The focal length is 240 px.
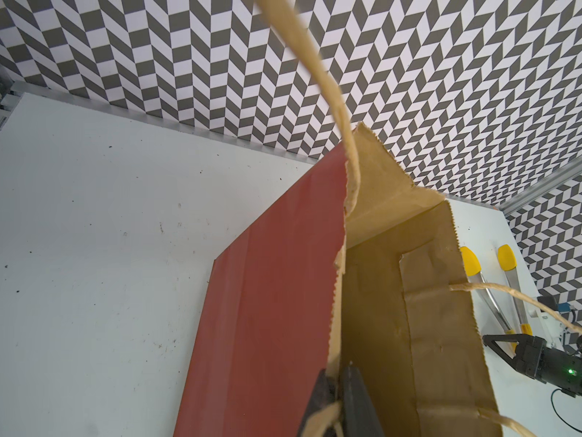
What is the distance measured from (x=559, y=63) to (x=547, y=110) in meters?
0.108

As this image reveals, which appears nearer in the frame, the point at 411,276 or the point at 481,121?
the point at 411,276

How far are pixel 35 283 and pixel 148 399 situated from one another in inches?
6.70

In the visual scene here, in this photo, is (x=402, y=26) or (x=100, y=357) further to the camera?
(x=402, y=26)

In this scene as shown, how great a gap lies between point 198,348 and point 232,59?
35.7cm

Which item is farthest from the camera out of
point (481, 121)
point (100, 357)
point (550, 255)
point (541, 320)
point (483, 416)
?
point (550, 255)

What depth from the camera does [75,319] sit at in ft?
0.946

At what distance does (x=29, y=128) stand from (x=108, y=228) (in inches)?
6.79

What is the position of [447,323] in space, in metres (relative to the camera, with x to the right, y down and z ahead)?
(0.117, 0.073, 0.167)

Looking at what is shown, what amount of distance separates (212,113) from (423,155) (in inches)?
17.68

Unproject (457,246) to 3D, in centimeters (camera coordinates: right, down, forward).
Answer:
(13.1, 2.1, 17.6)

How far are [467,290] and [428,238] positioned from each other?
46mm

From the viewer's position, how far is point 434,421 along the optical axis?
153mm

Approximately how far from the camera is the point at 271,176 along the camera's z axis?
48.5cm

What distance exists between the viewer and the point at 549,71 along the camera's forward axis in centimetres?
38.2

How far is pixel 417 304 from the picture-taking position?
0.188m

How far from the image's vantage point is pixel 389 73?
1.241 ft

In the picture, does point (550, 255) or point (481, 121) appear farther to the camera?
point (550, 255)

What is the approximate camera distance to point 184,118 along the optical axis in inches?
17.23

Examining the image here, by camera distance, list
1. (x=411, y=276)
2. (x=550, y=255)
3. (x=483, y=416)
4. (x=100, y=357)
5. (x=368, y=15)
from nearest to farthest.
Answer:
(x=483, y=416) < (x=411, y=276) < (x=100, y=357) < (x=368, y=15) < (x=550, y=255)

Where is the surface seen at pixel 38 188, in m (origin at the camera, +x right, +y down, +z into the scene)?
(-0.308, -0.034, 0.337)

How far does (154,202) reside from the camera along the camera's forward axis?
37.3 centimetres

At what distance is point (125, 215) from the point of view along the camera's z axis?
352 mm
